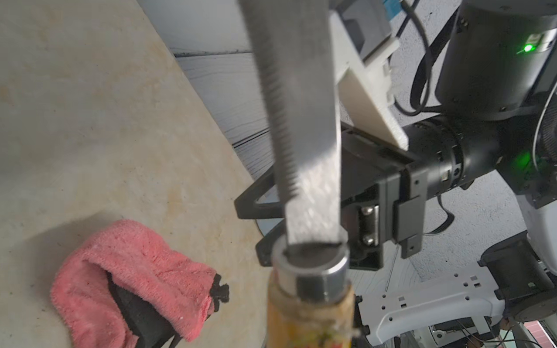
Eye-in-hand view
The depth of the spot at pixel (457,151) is 20.0 cm.
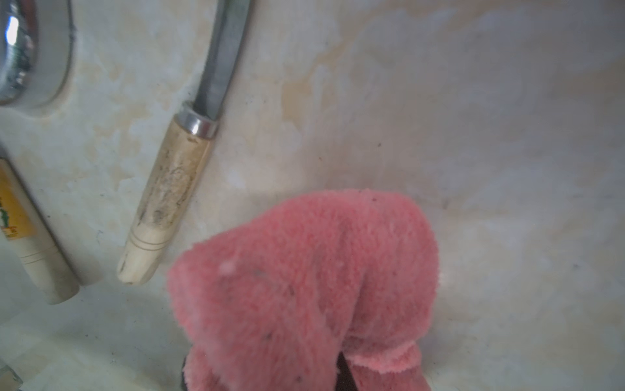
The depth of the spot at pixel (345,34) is 8.9 cm.
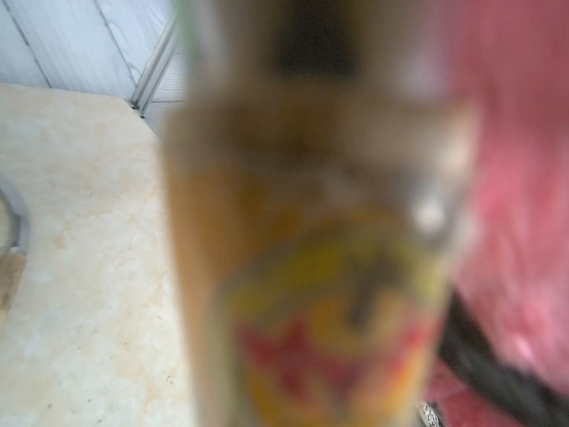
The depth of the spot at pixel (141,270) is 36.5 cm.
